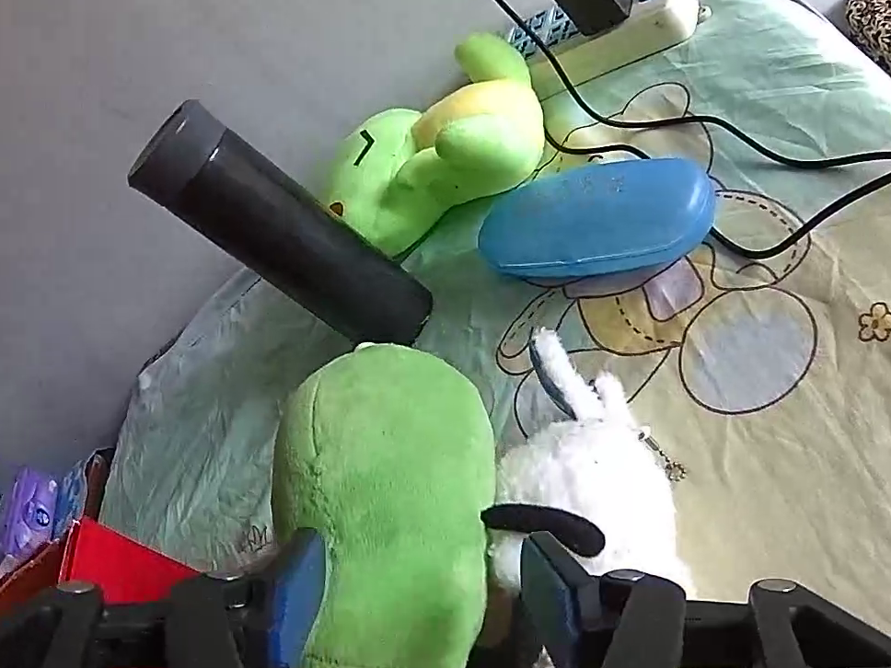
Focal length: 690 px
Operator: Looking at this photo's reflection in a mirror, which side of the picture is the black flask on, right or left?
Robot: right
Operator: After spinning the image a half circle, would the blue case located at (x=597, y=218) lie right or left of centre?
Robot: left
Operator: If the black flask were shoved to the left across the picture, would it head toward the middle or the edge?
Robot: the edge
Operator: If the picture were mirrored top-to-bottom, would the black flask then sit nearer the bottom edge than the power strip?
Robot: no
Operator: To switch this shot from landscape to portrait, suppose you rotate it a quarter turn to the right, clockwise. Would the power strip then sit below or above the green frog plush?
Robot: below
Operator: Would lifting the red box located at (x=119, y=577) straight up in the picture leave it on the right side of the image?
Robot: no
